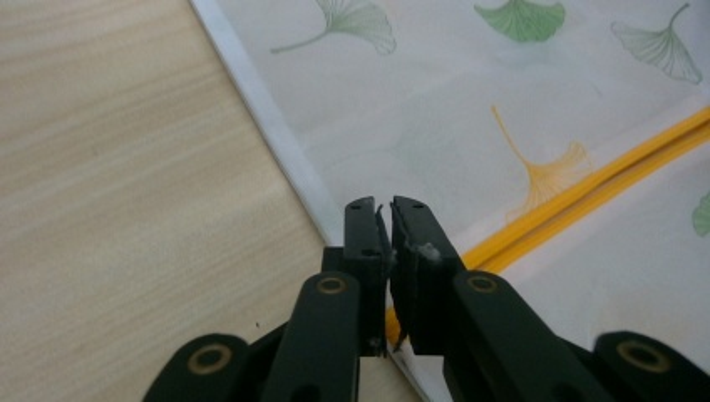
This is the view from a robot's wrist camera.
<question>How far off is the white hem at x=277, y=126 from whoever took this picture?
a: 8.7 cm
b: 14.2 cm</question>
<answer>b: 14.2 cm</answer>
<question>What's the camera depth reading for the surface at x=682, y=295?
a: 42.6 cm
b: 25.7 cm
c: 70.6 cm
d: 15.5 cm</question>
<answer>d: 15.5 cm</answer>
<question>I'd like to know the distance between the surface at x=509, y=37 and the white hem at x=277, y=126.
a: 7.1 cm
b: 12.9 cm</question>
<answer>b: 12.9 cm</answer>
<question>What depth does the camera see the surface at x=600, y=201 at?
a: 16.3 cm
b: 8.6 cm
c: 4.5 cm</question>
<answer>a: 16.3 cm</answer>
